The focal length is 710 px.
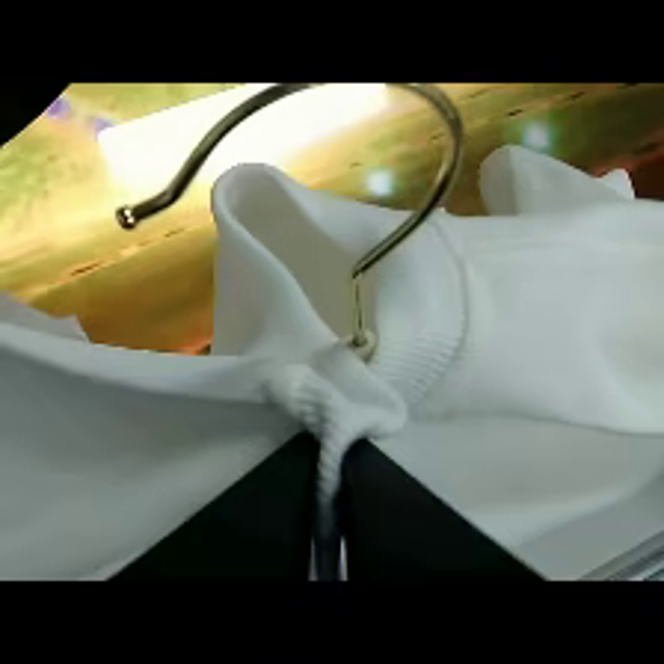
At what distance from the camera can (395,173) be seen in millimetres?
582

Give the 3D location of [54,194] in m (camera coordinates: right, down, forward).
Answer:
(-0.188, -0.110, 0.525)

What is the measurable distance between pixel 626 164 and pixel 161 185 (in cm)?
40.0

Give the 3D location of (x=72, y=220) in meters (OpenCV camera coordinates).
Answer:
(-0.175, -0.090, 0.526)

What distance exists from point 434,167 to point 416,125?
0.037 meters

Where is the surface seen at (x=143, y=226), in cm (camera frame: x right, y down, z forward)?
(-12.5, -8.7, 53.5)

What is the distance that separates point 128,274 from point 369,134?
22.4 cm

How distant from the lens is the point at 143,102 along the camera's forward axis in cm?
54.9

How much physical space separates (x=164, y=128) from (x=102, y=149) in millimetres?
50

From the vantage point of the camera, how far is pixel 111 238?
0.530 m

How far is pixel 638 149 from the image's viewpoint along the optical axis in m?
0.627

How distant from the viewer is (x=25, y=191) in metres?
0.521

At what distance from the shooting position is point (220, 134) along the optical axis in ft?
1.806

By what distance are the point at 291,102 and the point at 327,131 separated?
0.120ft

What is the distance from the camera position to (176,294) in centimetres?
53.5

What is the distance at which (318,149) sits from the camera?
1.872ft

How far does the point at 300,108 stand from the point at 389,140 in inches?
3.03

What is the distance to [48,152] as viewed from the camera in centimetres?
52.9
